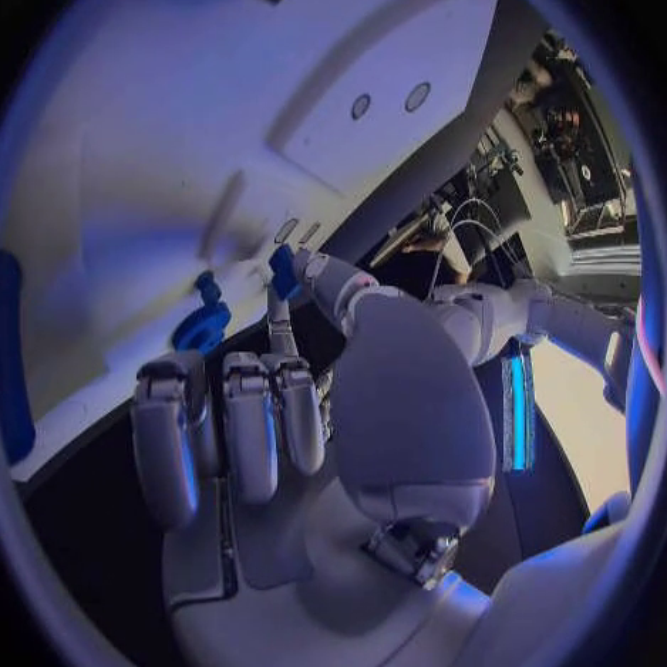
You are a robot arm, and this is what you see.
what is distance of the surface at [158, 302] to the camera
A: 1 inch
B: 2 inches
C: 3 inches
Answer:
C
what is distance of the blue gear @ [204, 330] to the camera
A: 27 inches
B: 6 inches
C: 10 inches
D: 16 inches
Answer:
B
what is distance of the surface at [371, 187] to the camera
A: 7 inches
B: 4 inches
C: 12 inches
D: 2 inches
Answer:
A
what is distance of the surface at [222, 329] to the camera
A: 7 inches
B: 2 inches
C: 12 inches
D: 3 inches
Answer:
A
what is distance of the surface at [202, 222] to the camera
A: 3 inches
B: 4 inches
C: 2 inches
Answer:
A
